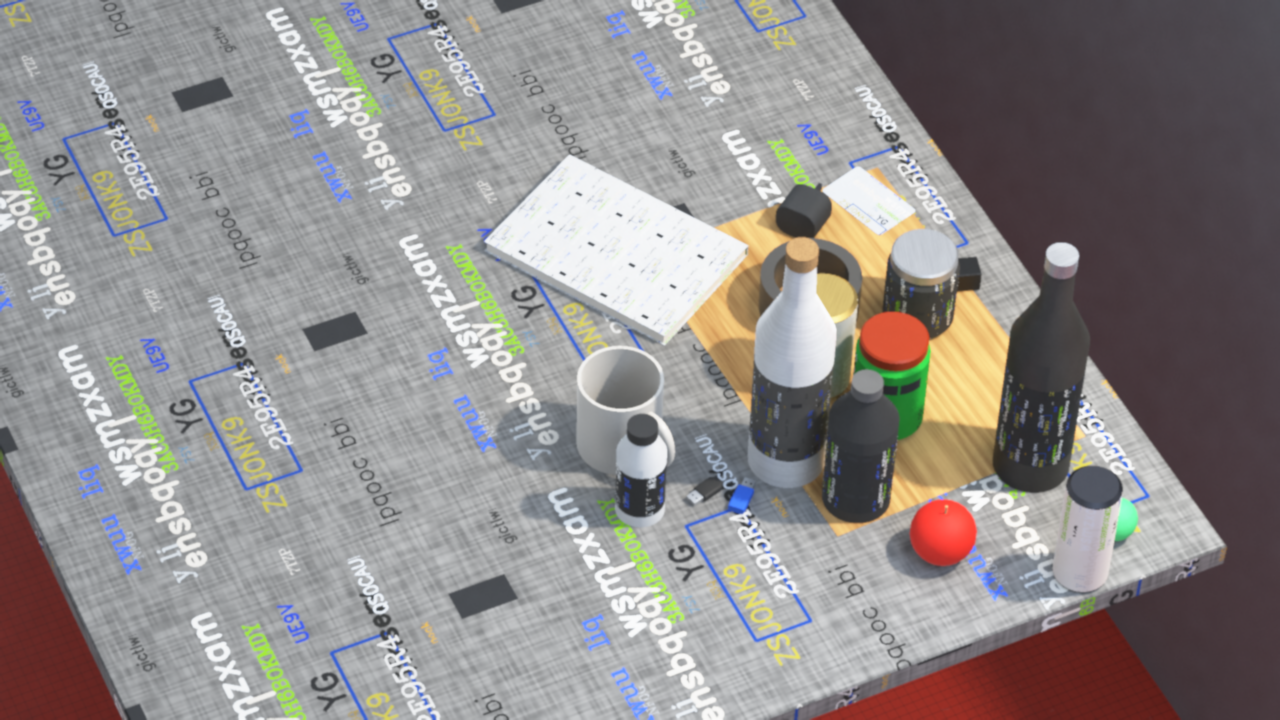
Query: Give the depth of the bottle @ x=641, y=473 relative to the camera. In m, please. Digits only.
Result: 3.68
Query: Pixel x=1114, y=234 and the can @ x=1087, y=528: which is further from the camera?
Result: pixel x=1114, y=234
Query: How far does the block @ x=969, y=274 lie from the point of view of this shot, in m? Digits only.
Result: 3.93
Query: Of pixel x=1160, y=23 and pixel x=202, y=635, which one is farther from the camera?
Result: pixel x=1160, y=23
